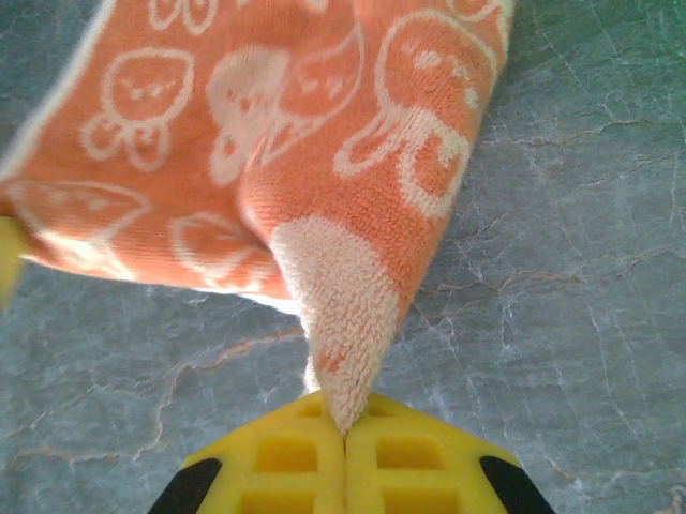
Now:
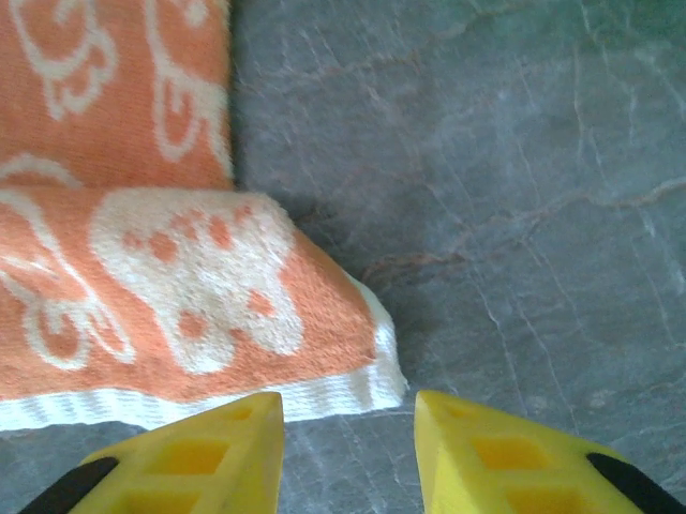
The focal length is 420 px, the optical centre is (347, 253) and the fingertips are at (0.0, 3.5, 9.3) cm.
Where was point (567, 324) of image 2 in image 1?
[648, 336]
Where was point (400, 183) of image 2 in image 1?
[541, 223]
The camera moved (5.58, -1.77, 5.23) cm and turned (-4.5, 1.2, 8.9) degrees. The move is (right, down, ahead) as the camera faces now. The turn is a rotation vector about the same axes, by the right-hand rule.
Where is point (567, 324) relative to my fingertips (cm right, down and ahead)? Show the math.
Same point in image 1: (648, 336)
Lens distortion: small
Without the rotation = (648, 336) rotated by (4.5, -1.2, -8.9) degrees = (639, 256)
Shift in x = 639 - 567 = 72 px
Pixels from centre = 639 - 347 = 292 px
Depth = (focal length · move right - pixels from centre · move ahead) / shift = (420 · 5.58 - 292 · 5.23) / 72 = (2343.6 - 1527.16) / 72 = 816.44 / 72 = 11.3 cm
Right of the camera = (x - centre x) · depth / focal length = (567 - 347) · 11.3 / 420 = 5.9 cm
Down from the camera = (y - centre y) · depth / focal length = (324 - 253) · 11.3 / 420 = 1.9 cm
From the fingertips = (right, down, depth) - fingertips = (5.9, 1.9, 11.3) - (0.0, 3.5, 9.3) = (5.9, -1.6, 2.0) cm
Is that point where the fingertips would close? no
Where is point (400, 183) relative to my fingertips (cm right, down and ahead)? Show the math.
Same point in image 1: (541, 223)
Lens distortion: small
Without the rotation = (541, 223) rotated by (4.5, -1.2, -8.9) degrees = (523, 161)
Shift in x = 523 - 400 = 123 px
Pixels from centre = 523 - 347 = 176 px
Depth = (focal length · move right - pixels from centre · move ahead) / shift = (420 · 5.58 - 176 · 5.23) / 123 = (2343.6 - 920.48) / 123 = 1423.12 / 123 = 11.6 cm
Right of the camera = (x - centre x) · depth / focal length = (400 - 347) · 11.6 / 420 = 1.5 cm
Down from the camera = (y - centre y) · depth / focal length = (183 - 253) · 11.6 / 420 = -1.9 cm
From the fingertips = (right, down, depth) - fingertips = (1.5, -1.9, 11.6) - (0.0, 3.5, 9.3) = (1.5, -5.4, 2.3) cm
Is that point where the fingertips would close? no
